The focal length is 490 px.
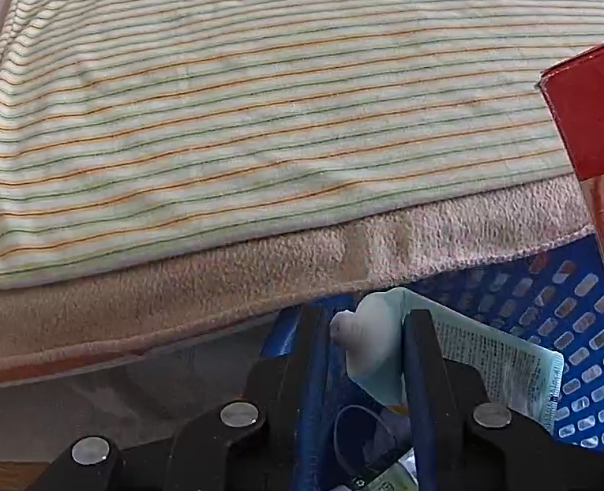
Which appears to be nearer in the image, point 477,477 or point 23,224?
point 477,477

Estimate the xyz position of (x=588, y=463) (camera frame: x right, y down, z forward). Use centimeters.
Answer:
(4.5, 3.7, 6.4)

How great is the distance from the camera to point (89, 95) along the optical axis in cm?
22.0

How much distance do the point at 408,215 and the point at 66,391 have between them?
43.1cm

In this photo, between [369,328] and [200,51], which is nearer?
[369,328]

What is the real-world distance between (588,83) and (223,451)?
14.6cm

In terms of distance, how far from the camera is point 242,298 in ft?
0.584

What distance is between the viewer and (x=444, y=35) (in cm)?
23.4

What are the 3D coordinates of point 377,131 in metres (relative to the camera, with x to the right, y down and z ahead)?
(0.032, -0.049, 0.205)

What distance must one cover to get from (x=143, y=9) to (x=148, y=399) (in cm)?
35.4

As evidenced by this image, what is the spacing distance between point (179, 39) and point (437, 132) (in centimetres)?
14.3

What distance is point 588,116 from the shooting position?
0.437 feet

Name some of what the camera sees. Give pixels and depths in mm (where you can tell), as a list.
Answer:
- pale teal squeeze tube [465,350]
- blue plastic basket [577,324]
- striped blanket [283,73]: 224 mm

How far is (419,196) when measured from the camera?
7.31 inches

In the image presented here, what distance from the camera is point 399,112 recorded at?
0.210 meters

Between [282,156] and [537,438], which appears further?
[282,156]

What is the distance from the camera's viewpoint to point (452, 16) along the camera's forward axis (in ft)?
0.792

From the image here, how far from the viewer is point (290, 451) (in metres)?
0.073
